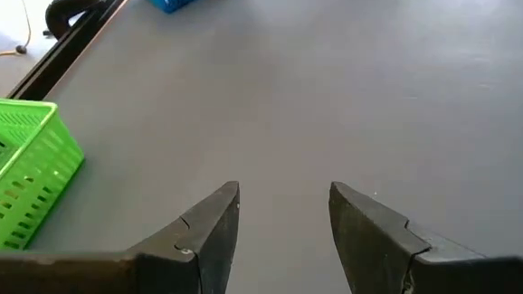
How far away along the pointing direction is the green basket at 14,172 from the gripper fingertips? 8.0 cm
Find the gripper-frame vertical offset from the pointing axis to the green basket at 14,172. Down by 3.0 cm
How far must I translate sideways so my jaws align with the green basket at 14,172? Left by 17.7 cm
